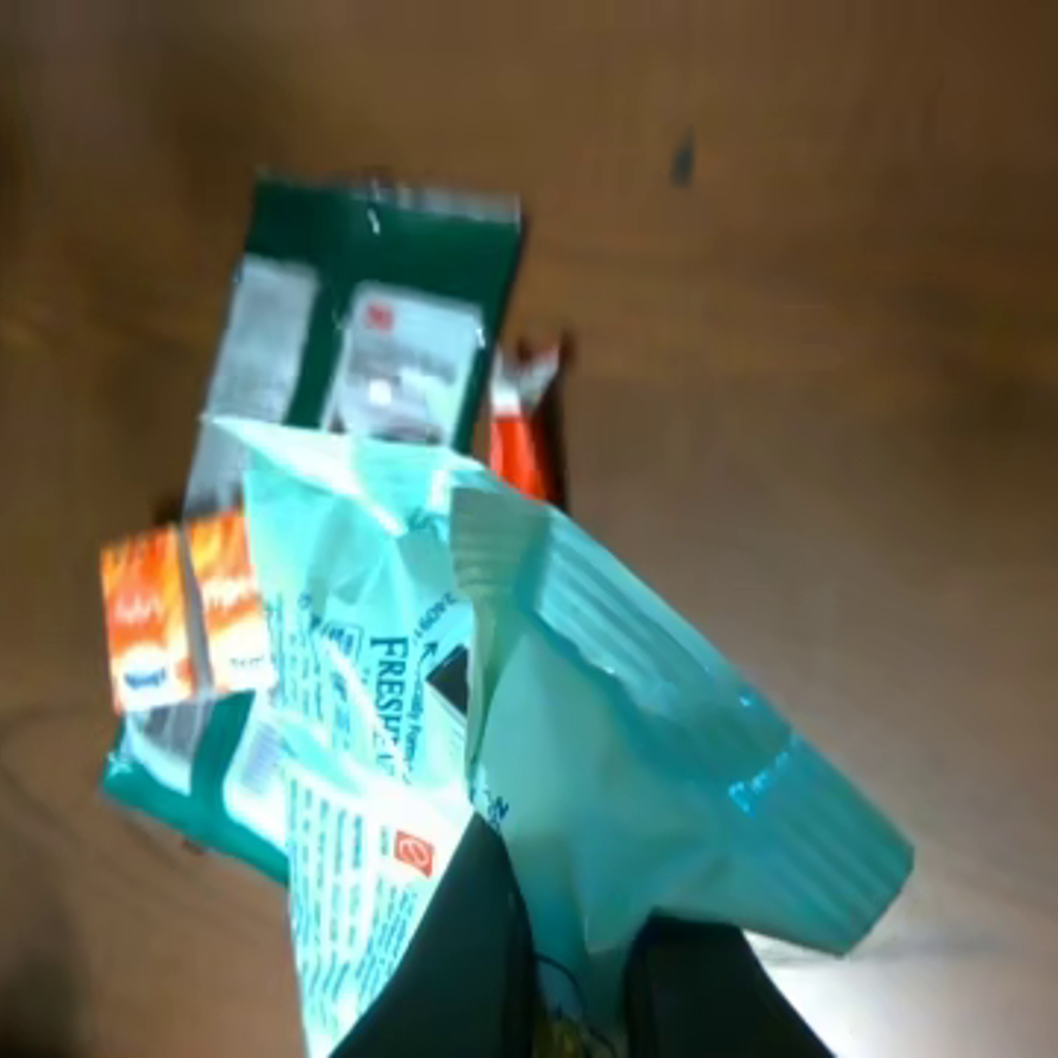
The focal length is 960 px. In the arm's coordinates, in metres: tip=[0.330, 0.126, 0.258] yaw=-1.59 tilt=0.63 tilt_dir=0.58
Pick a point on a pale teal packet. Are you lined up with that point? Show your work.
Pale teal packet: pixel (539, 706)
Going straight down, the gripper lands at: (842, 678)
Offset right in the image: about 0.003 m
Offset up in the image: about 0.018 m, after correcting for the viewing angle (in raw pixels, the point is below the landing spot)
Image right, in the arm's axes = (cos(yaw), sin(yaw)) = (cos(-1.59), sin(-1.59)) = (-0.019, -1.000)
Image up, in the arm's axes = (-sin(yaw), cos(yaw)) = (1.000, -0.019)
Move = offset right * image right + offset up * image up = 0.003 * (-0.019, -1.000) + 0.018 * (1.000, -0.019) = (0.018, -0.003) m
New position = tip + move = (0.330, 0.126) + (0.018, -0.003) = (0.348, 0.123) m
Distance to move = sqrt(0.018^2 + (-0.003)^2) = 0.018 m
Lined up (within 0.02 m)? 0.018 < 0.02, so yes
